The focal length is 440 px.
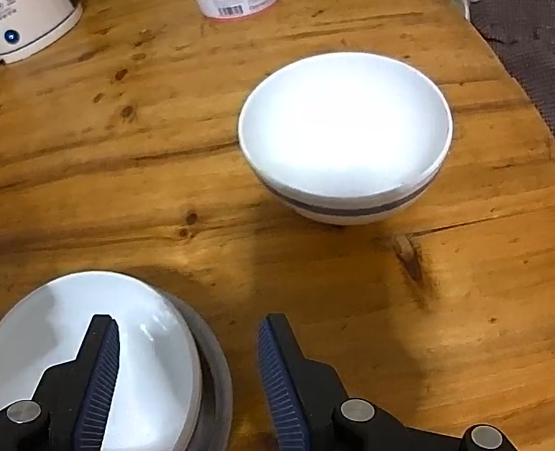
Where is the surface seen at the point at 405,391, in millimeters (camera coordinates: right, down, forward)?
(65, 80, 199)

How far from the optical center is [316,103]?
25.8 centimetres

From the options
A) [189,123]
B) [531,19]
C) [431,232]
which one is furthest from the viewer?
[531,19]

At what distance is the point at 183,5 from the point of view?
462mm

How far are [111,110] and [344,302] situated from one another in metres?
0.26

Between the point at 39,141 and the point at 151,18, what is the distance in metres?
0.21

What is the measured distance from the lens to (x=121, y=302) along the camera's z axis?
0.609 ft

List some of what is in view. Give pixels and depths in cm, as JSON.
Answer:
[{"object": "metal dish", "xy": [215, 436], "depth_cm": 16.1}]

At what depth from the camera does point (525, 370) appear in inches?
7.60

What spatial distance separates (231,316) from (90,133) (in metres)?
0.21

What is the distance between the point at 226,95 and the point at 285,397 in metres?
0.29

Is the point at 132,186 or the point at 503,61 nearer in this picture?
the point at 132,186

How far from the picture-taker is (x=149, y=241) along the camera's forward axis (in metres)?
0.27

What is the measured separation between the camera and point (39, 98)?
0.40 m

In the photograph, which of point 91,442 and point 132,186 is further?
point 132,186

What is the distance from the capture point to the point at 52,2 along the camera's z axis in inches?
17.67

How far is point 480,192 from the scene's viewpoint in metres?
0.26

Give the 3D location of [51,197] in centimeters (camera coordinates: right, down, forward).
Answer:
(-17.4, -2.1, 31.0)
